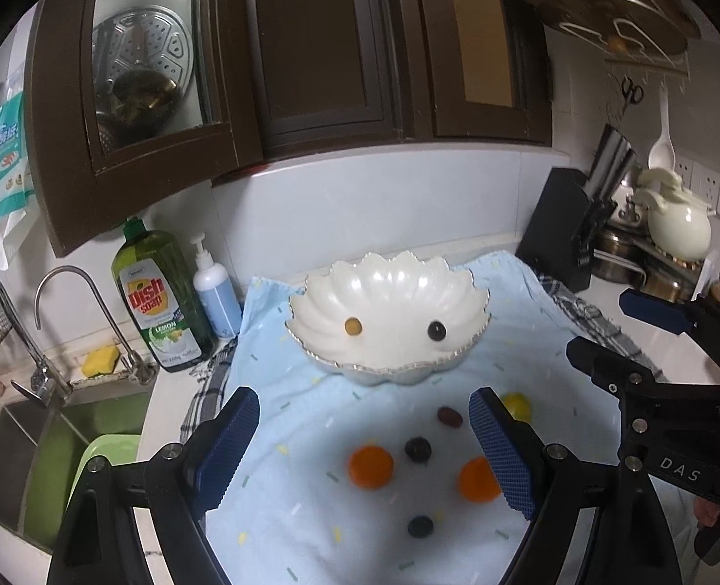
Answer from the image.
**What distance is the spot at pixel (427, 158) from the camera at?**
Roughly 48.4 centimeters.

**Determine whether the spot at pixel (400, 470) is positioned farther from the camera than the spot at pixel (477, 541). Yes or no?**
yes

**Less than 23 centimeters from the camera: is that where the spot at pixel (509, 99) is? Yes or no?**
no

